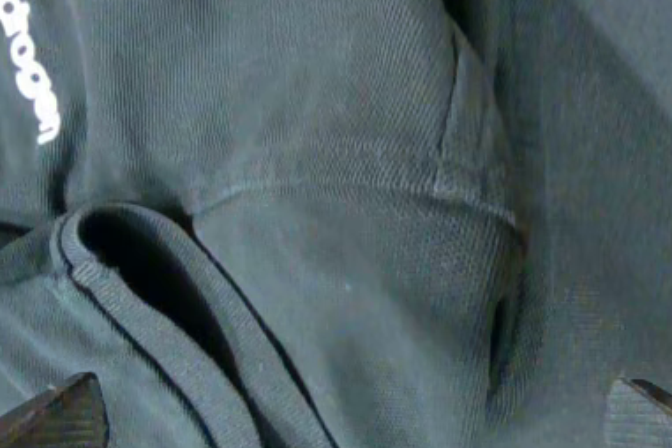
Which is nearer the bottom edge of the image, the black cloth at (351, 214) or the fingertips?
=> the fingertips
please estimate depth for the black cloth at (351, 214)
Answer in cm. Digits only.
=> 13.5
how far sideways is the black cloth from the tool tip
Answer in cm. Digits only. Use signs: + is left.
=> 0.4
